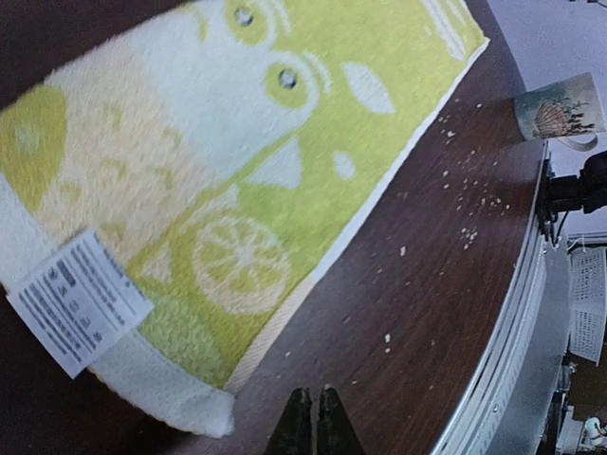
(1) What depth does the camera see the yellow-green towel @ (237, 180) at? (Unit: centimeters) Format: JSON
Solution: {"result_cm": 11}
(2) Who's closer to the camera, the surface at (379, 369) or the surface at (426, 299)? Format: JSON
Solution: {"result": "surface at (379, 369)"}
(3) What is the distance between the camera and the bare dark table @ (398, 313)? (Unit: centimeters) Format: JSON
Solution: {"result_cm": 17}
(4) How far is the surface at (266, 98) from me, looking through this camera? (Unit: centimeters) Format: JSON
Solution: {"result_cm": 12}
